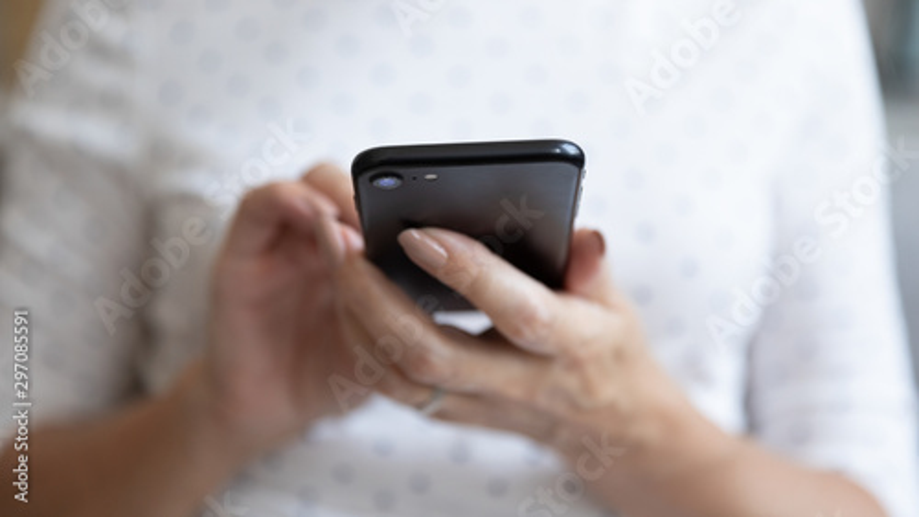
The black smartphone at x=471, y=206 sits 39 centimetres from the camera.
In reality, the black smartphone at x=471, y=206 is 7 centimetres wide.
